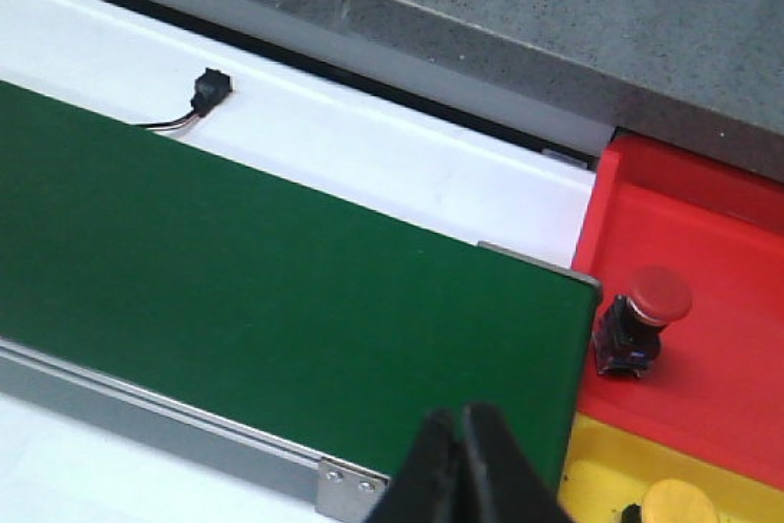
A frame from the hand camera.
the red button_width (centimeters) = 4
the red tray vs the red button closest = red button
